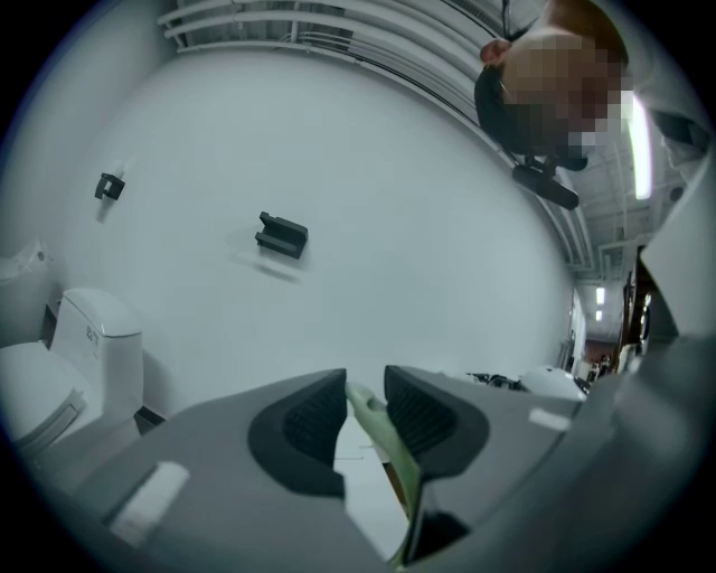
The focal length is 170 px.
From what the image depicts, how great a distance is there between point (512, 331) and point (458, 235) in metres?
0.93

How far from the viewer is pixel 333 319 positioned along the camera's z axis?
2.162 feet

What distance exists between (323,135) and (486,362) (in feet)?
5.39

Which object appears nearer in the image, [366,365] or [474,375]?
[366,365]

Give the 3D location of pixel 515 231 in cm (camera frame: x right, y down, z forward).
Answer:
(132.0, -48.1, 112.4)

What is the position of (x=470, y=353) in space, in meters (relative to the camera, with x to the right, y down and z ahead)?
(0.651, 0.403, 0.878)

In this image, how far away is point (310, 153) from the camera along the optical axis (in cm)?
64.5

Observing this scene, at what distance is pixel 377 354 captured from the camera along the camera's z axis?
2.318ft

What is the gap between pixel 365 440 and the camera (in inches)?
18.19

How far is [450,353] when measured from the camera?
828 mm

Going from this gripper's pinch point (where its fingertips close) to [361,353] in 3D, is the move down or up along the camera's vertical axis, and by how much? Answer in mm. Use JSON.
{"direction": "down", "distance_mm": 230}

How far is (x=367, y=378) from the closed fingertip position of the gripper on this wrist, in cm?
68.0

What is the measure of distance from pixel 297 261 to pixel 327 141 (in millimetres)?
623

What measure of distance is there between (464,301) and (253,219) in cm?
111.2

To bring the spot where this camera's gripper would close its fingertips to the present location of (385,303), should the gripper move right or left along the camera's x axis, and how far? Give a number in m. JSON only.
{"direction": "right", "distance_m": 0.092}

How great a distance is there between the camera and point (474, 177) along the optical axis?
986mm

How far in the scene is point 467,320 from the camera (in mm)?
872

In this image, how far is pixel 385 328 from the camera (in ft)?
2.37

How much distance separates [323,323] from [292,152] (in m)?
0.78

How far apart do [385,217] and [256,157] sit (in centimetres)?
65.9

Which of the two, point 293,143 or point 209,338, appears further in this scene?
point 293,143

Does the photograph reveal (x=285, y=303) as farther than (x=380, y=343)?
No

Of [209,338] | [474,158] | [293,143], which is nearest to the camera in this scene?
[209,338]

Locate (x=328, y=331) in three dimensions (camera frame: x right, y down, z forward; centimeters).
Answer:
(-13.6, 18.1, 65.0)

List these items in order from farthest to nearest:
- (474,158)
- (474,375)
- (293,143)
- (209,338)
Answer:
(474,158) > (474,375) > (293,143) > (209,338)

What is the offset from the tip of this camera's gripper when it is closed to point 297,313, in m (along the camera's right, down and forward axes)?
(-0.260, 0.052, 0.508)

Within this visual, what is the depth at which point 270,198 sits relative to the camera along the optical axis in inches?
23.46
